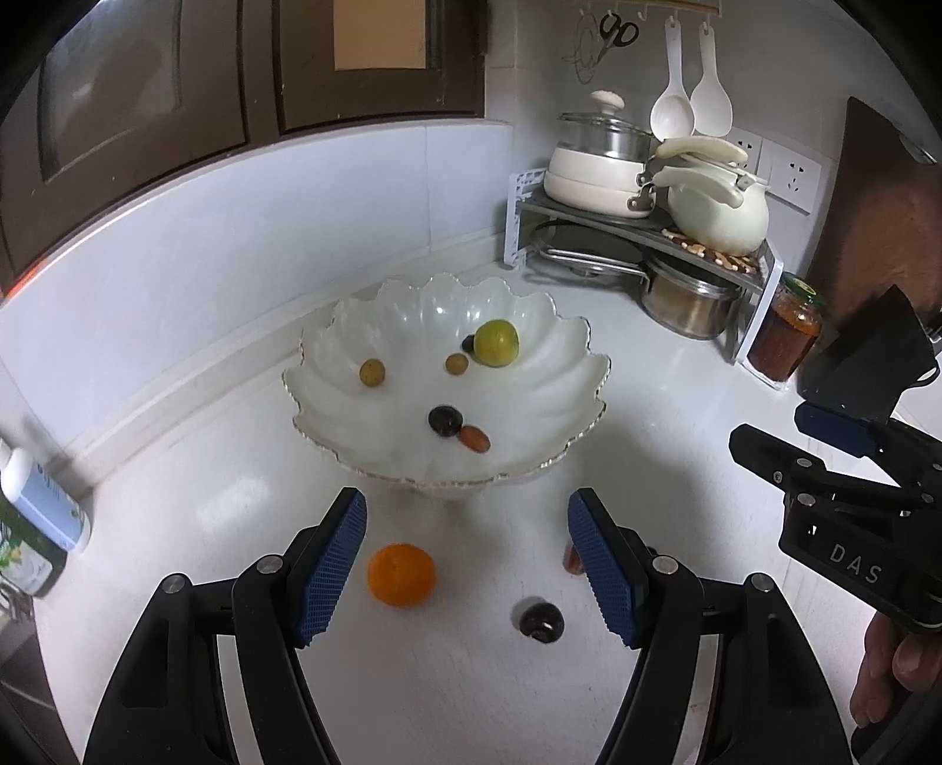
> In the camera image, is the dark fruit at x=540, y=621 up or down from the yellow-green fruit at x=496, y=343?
down
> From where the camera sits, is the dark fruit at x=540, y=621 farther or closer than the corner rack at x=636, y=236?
closer
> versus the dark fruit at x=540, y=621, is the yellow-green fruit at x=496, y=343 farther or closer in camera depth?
farther
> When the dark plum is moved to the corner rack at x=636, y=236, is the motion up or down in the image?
up
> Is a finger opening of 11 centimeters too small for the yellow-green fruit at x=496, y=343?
no
